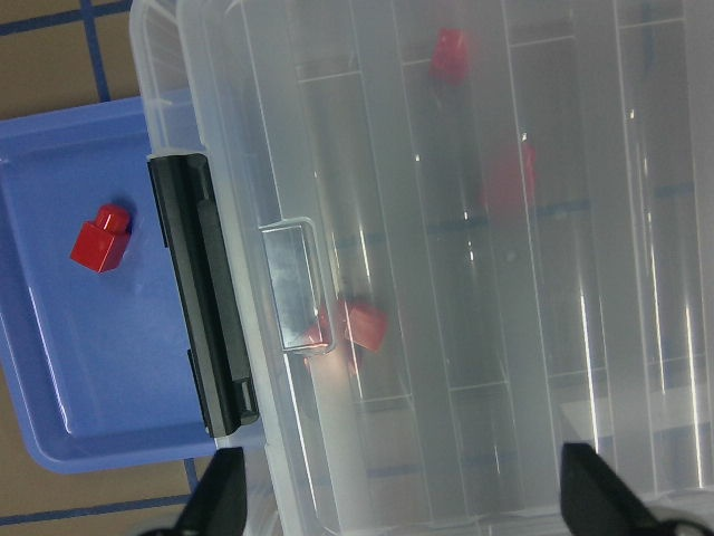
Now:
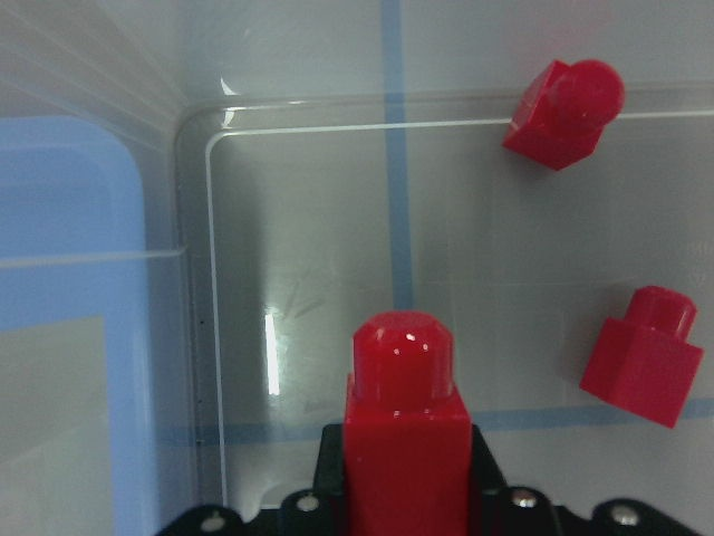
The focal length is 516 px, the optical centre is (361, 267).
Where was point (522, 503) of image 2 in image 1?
on the gripper
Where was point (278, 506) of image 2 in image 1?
on the gripper
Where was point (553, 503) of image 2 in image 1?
on the gripper
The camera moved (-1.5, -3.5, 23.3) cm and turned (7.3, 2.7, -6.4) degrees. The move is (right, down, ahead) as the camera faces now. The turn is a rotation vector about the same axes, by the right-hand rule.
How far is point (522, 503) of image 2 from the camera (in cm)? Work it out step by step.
Match in image 1: it moves with the camera, so can't triangulate
Depth: about 11.5 cm
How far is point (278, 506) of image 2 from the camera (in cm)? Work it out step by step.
Match in image 1: it moves with the camera, so can't triangulate
Depth: about 11.3 cm
